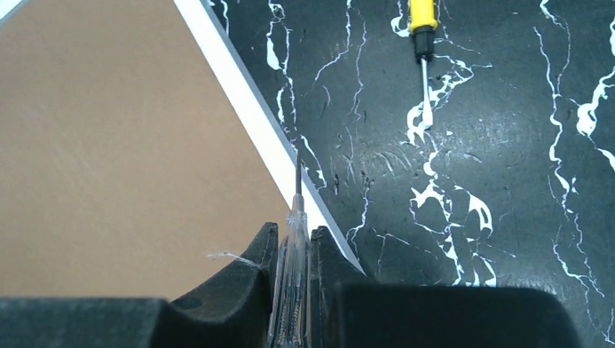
Camera distance of the yellow screwdriver at (419, 5)?
[A] 26 cm
[B] 13 cm
[C] 6 cm
=> A
How far from the camera would you say the spot at (453, 143) is?
[A] 16 cm
[B] 9 cm
[C] 27 cm
[D] 5 cm
=> C
Could you estimate how far the spot at (378, 177) is from the camera?
[A] 28 cm
[B] 15 cm
=> A
How far is the spot at (166, 283) from me, looking through this camera?
[A] 30 cm
[B] 60 cm
[C] 120 cm
[D] 15 cm
=> A
which is deeper the spot at (32, 30) or the spot at (485, 33)
[A] the spot at (485, 33)
[B] the spot at (32, 30)
=> B
Tell me the distance from the viewpoint to the spot at (115, 291).
[A] 154 cm
[B] 31 cm
[C] 91 cm
[D] 53 cm
=> B
